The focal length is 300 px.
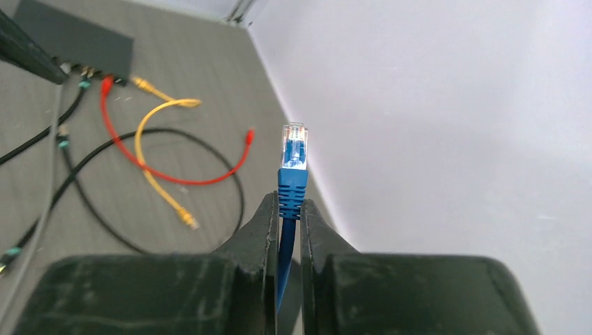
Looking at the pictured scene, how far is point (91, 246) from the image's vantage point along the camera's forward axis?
404 millimetres

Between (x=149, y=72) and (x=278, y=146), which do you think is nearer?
(x=149, y=72)

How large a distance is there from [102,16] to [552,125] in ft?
2.629

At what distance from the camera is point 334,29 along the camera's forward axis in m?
0.683

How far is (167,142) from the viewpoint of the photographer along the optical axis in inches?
21.34

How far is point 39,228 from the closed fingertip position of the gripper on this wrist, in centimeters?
39.4

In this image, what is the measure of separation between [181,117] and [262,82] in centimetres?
27.3

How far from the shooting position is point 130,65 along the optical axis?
53.3 centimetres

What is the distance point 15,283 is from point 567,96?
769mm

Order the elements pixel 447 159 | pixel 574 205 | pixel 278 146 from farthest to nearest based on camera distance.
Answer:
pixel 278 146
pixel 447 159
pixel 574 205

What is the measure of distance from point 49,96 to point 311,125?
0.514 metres

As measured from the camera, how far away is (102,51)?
510 millimetres

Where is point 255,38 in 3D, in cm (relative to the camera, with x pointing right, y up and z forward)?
(-12.1, 37.1, 85.6)

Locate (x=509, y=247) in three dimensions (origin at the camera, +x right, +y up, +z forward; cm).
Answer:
(36.3, -13.5, 51.3)

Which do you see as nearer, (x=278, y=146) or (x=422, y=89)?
(x=422, y=89)

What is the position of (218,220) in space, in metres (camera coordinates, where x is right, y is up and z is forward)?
(-0.142, -0.092, 0.538)

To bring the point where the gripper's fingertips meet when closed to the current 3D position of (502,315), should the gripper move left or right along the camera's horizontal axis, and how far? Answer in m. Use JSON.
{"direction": "right", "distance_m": 0.024}

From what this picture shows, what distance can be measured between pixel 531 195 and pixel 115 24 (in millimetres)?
807

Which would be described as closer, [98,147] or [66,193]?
[66,193]

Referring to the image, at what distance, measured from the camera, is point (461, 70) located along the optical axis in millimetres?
528

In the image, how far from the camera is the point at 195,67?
25.96 inches

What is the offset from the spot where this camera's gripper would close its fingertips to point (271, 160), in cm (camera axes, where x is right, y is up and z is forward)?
(-5.7, 3.6, 53.5)

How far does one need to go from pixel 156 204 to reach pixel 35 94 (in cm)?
23.5

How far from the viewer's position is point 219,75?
2.287ft

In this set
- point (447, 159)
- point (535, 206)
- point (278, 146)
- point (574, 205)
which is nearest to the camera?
point (574, 205)

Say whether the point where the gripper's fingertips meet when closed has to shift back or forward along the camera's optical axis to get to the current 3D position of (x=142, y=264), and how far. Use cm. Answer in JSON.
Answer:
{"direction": "back", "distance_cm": 11.6}

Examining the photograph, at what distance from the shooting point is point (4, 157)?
38.4 cm
